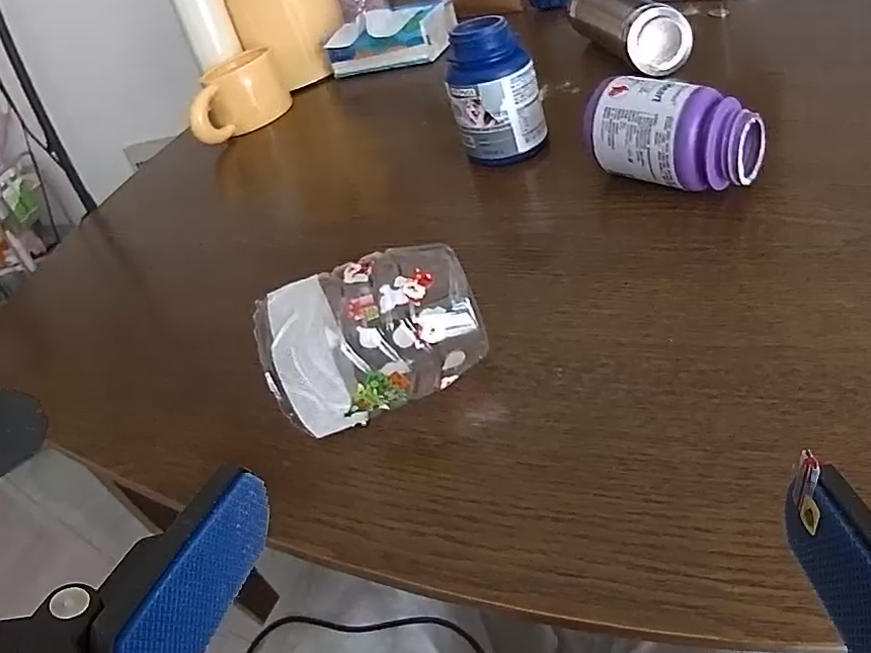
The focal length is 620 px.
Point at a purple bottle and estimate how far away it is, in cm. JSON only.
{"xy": [657, 130], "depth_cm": 33.5}
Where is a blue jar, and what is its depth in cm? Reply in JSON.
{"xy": [494, 93], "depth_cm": 40.3}
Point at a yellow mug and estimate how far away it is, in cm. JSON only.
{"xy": [241, 93], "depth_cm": 61.3}
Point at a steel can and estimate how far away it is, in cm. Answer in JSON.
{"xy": [646, 34], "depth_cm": 48.8}
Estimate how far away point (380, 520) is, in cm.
23.8
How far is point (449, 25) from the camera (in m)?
0.705
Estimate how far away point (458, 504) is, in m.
0.238
